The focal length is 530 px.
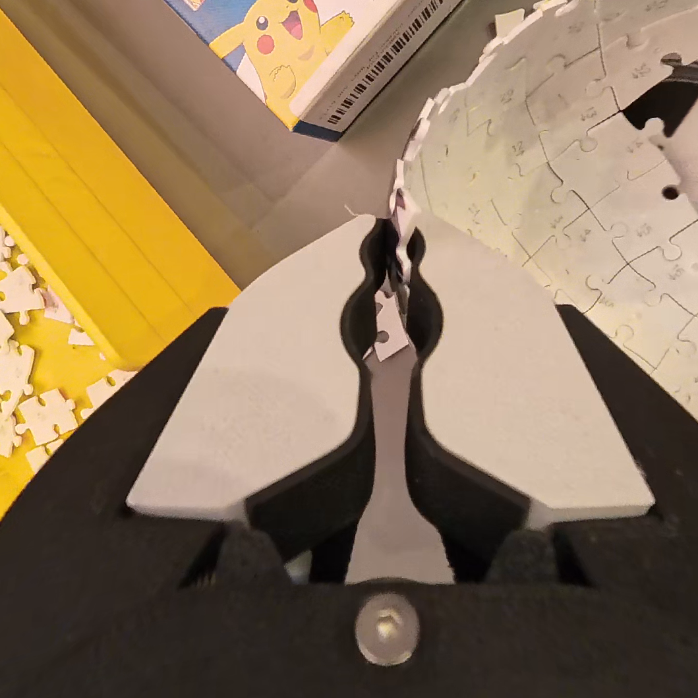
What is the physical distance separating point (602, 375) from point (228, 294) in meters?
0.187

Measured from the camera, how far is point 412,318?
10.7 cm

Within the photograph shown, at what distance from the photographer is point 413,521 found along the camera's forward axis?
25.9 cm

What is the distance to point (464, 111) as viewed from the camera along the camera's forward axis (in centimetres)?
13.2

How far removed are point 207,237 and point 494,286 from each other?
0.188 metres

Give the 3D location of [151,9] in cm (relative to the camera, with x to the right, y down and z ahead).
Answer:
(-9.2, -16.0, 23.1)

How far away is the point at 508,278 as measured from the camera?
9.7 centimetres

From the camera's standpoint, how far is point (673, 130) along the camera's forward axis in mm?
171

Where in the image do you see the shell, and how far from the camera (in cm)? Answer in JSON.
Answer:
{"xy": [602, 243], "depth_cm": 18.0}

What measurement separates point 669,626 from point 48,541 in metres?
0.065

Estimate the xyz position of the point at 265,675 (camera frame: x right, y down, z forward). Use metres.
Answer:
(-0.007, 0.027, 0.052)

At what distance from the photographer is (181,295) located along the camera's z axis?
209mm

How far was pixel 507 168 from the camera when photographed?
166mm

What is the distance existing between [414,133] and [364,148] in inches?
4.18

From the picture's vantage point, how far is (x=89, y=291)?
0.547 ft
